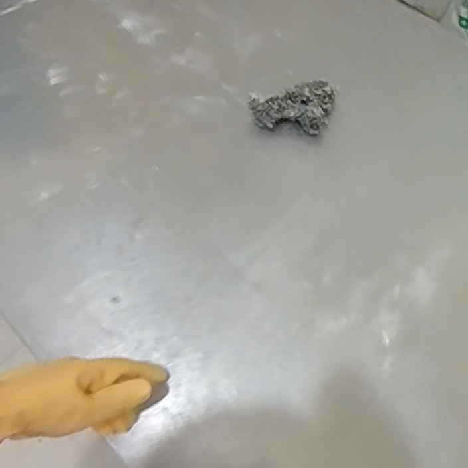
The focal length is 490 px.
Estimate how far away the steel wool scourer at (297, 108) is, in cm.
73.4
